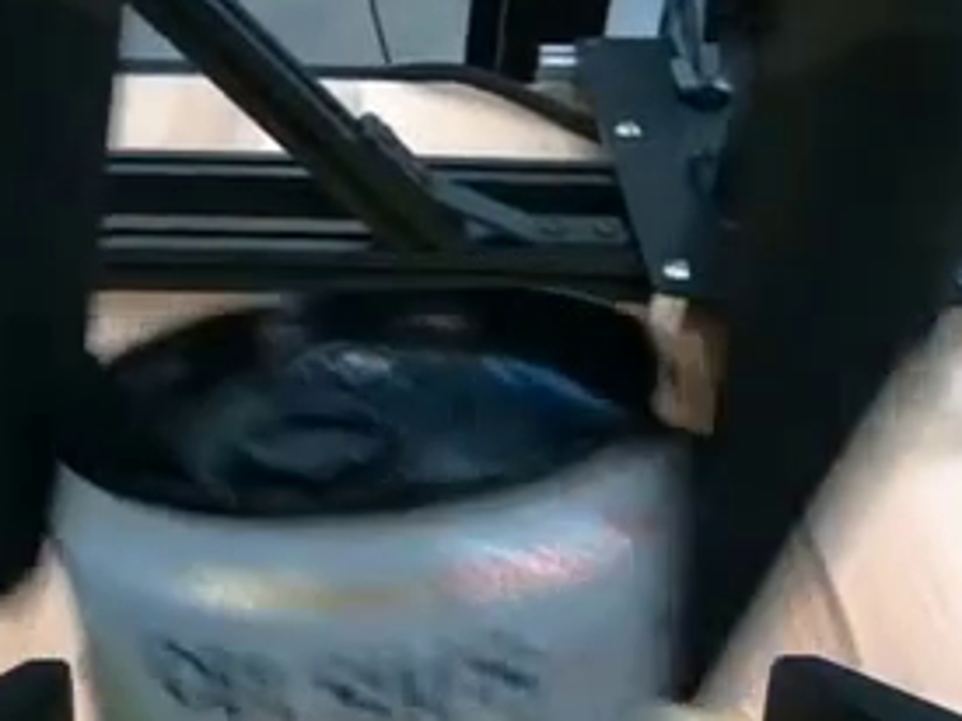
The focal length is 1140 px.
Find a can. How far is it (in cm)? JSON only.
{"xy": [372, 554], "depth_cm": 7.6}
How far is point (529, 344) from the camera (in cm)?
10.4
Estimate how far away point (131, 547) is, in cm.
8.3
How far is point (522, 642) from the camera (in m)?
0.08
